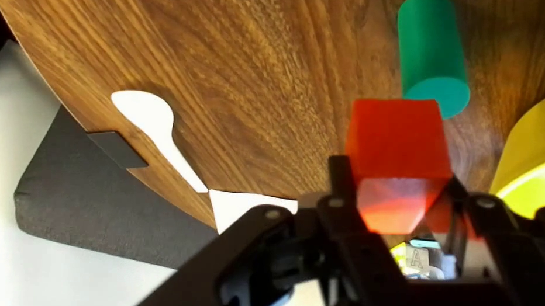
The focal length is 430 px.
(1) what is distance between the surface at (300,117) and the surface at (16,204)
[m] Return JSON.
Solution: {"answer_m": 1.370}
(2) Do you have the orange block in sight? Return JSON.
Solution: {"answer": true}
(3) Give a pixel on the green block, and its distance along the optical axis in m. Return JSON.
Solution: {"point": [431, 46], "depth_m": 0.183}
(4) depth from camera for the surface at (333,172)
[m] Return JSON.
Solution: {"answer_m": 0.150}
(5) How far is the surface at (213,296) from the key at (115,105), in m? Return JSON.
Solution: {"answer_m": null}
